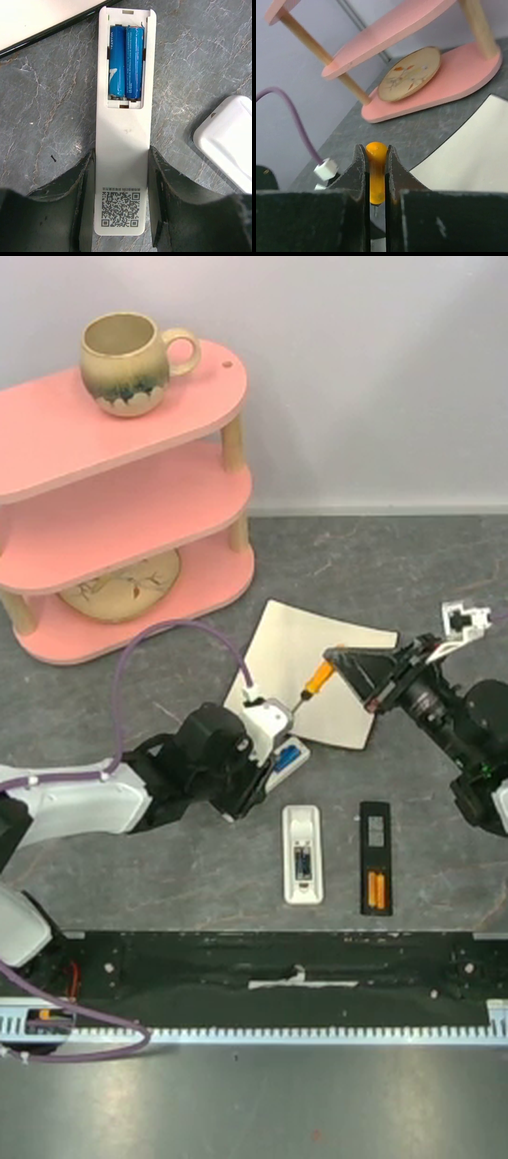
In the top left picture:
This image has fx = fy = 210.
What depth would a depth sensor at the camera report for the white remote at pixel (121, 126)?
A. 76.3 centimeters
B. 42.4 centimeters
C. 23.6 centimeters
D. 13.1 centimeters
Answer: D. 13.1 centimeters
What's the camera's distance to the table at pixel (33, 121)?
A. 3.3 centimeters
B. 14.7 centimeters
C. 7.0 centimeters
D. 31.0 centimeters
Answer: B. 14.7 centimeters
depth from camera for the spot at pixel (244, 55)
A. 10.3 centimeters
B. 32.6 centimeters
C. 22.2 centimeters
D. 15.1 centimeters
Answer: D. 15.1 centimeters
So how far away from us is the spot at pixel (205, 193) in this picture?
A. 7.0 centimeters
B. 14.3 centimeters
Answer: A. 7.0 centimeters
What's the distance to the spot at pixel (228, 25) from the camera position?
A. 14.8 centimeters
B. 25.8 centimeters
Answer: A. 14.8 centimeters
Distance from camera to the spot at pixel (144, 239): does it exceed 10 centimeters?
A. No
B. Yes
Answer: B. Yes
What's the depth of the spot at pixel (53, 17) in this frame?
A. 13.1 centimeters
B. 4.6 centimeters
C. 7.8 centimeters
D. 22.1 centimeters
Answer: A. 13.1 centimeters
Tell me the distance from the viewpoint to the spot at pixel (33, 53).
A. 6.9 centimeters
B. 14.2 centimeters
C. 3.4 centimeters
D. 29.2 centimeters
Answer: B. 14.2 centimeters
